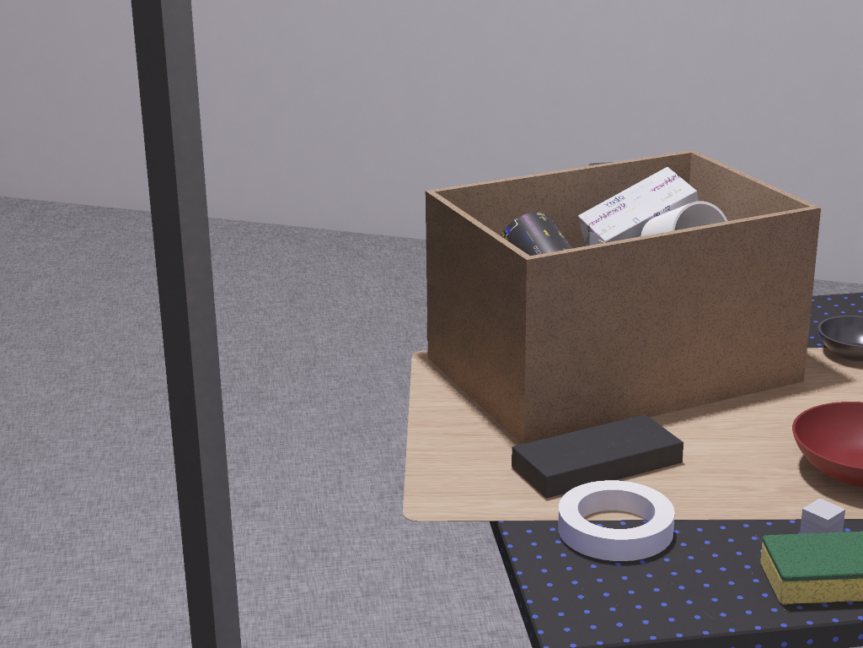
<question>What is the distance between the camera and the surface at (636, 391)? Round it. Don't use digits.</question>
<answer>one hundred sixty-four centimetres</answer>
<question>Q: distance between the box at pixel (596, 455) and the cube at pixel (822, 518)? Round it. Don't use digits.</question>
<answer>twenty-four centimetres</answer>
<question>The surface at (752, 313) and the surface at (414, 286): distance? Round it. Don't use digits.</question>
<answer>two hundred eighty-five centimetres</answer>
<question>How far off is the surface at (752, 313) from whoever took this picture? Round it. Don't use digits.</question>
<answer>one hundred sixty-six centimetres</answer>
<question>What's the depth to the box at pixel (596, 455)? Round it. Don't use digits.</question>
<answer>one hundred fifty-two centimetres</answer>
<question>Where along the depth axis is the cube at pixel (822, 518), counting from the camera? Round it. Don't use digits.</question>
<answer>one hundred thirty-nine centimetres</answer>
